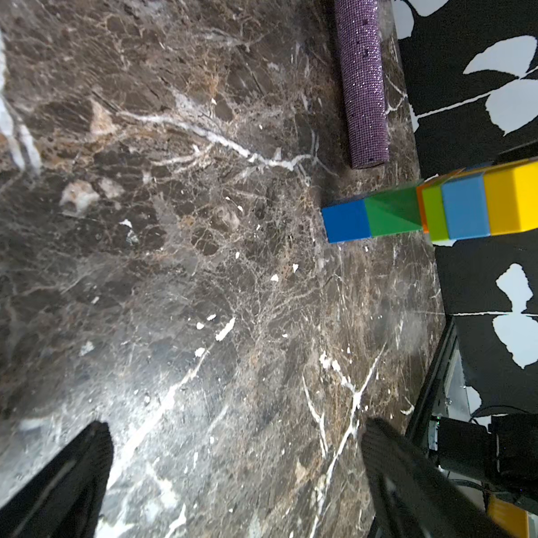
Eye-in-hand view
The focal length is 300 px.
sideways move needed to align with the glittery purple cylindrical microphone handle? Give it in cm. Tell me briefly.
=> Estimate: 13.4 centimetres to the right.
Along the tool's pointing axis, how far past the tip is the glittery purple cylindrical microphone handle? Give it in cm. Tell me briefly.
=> About 28.6 centimetres along the axis.
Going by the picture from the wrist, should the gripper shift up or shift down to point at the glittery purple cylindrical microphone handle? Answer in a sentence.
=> Shift up.
